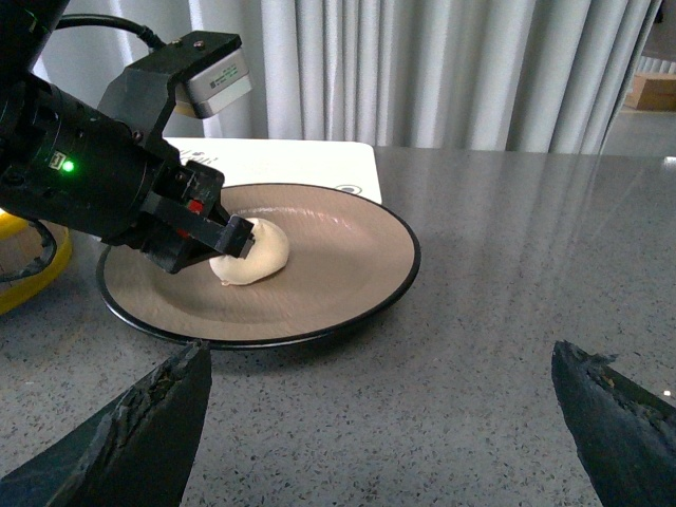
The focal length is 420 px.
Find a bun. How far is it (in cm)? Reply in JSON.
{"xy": [255, 252], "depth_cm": 28.5}
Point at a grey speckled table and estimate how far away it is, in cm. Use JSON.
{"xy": [507, 265], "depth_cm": 37.8}
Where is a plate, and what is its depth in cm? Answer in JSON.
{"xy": [349, 265], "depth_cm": 32.2}
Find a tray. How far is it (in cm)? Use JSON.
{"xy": [286, 158], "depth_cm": 61.0}
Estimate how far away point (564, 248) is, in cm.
40.8
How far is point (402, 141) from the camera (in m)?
0.728
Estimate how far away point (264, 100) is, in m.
0.695
